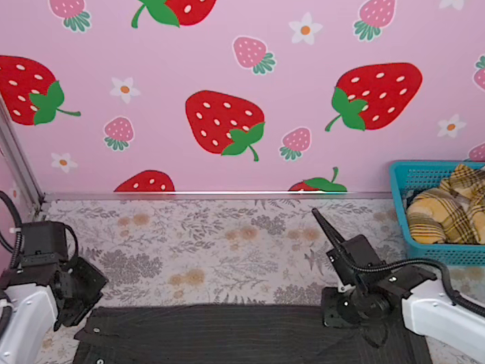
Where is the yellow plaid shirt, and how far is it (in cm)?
(461, 209), 107.3 cm
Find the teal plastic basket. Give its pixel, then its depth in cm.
(453, 212), 106.0 cm
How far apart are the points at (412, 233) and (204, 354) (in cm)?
48.9
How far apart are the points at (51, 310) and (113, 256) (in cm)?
51.3
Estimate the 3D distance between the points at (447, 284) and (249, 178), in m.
0.70
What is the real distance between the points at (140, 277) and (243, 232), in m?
0.26
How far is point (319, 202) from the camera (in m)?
1.24
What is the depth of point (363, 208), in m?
1.22
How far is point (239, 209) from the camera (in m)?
1.21
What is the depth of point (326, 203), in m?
1.23
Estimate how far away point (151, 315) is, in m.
1.00
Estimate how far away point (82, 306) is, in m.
0.81
